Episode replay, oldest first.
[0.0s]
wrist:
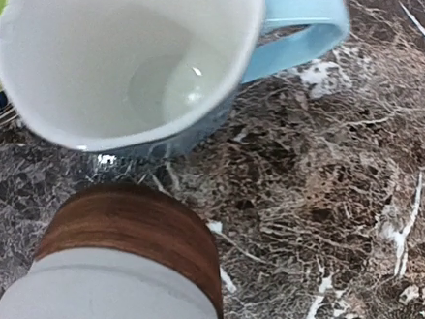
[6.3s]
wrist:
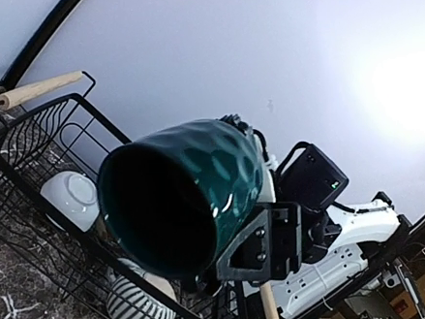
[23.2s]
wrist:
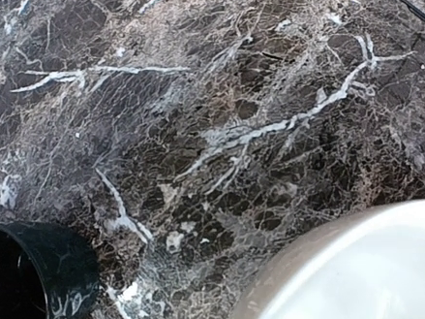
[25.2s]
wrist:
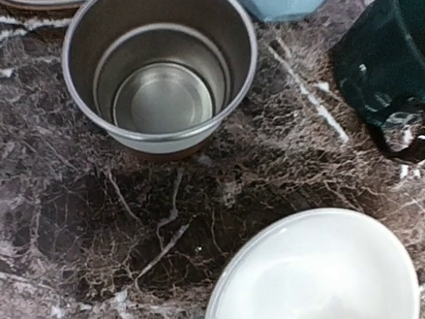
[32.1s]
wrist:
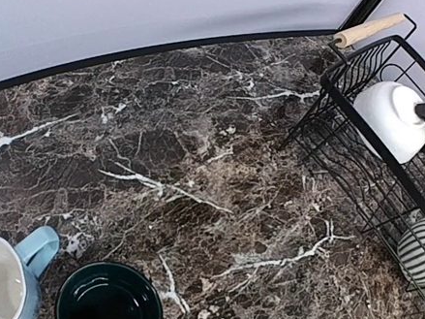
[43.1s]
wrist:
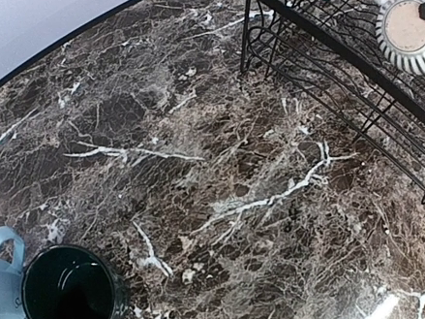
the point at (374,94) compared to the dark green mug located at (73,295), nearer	dark green mug located at (73,295)
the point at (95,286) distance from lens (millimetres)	319
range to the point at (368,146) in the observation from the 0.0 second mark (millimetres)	193
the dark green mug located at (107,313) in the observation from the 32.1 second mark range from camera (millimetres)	302
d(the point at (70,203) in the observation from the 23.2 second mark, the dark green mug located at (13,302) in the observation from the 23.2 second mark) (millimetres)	94
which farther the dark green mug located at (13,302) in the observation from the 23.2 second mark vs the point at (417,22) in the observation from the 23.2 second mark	point at (417,22) in the observation from the 23.2 second mark
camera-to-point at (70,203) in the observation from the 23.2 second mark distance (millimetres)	249
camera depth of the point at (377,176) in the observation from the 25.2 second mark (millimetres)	215
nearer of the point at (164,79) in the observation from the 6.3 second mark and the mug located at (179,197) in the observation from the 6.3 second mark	mug located at (179,197) in the observation from the 6.3 second mark
